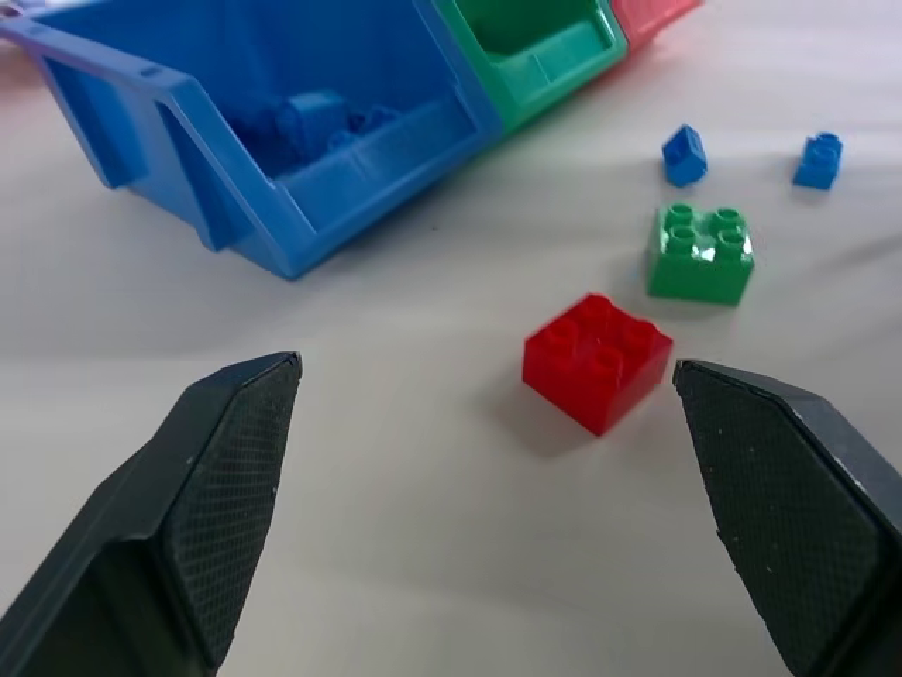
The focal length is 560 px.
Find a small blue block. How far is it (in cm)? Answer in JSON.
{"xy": [684, 151], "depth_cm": 26.4}
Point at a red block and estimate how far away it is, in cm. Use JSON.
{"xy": [596, 360], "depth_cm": 16.0}
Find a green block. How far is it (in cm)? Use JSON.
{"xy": [699, 253], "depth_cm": 20.0}
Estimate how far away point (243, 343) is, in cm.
20.9
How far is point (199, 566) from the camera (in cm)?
6.2
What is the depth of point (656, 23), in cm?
33.5
